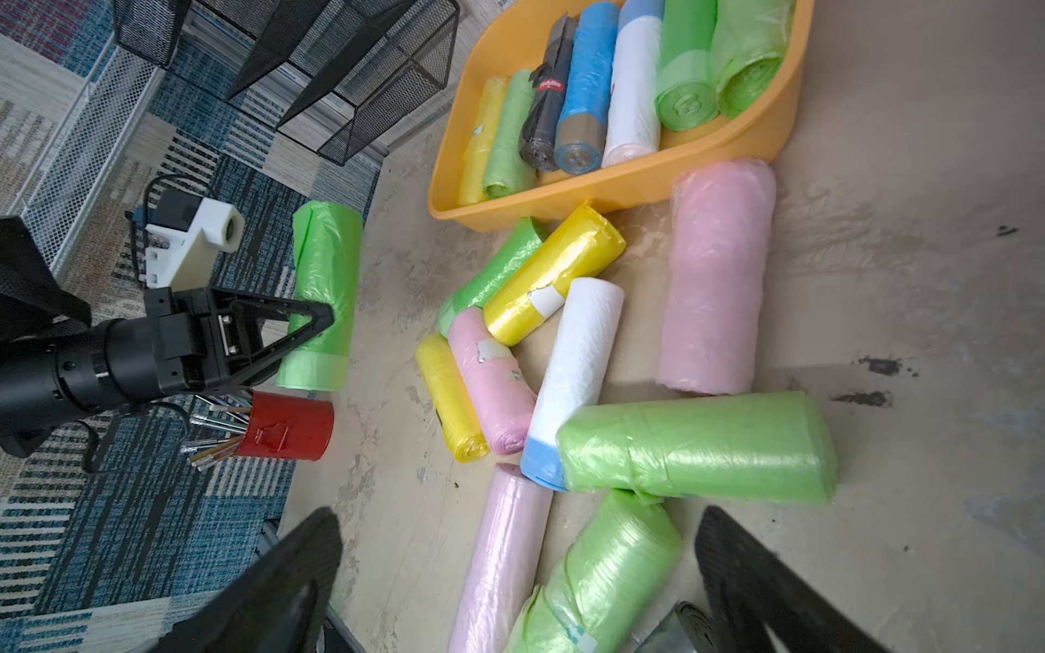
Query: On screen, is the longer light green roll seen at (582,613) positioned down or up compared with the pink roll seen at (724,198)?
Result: down
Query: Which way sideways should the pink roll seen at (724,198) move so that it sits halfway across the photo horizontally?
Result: left
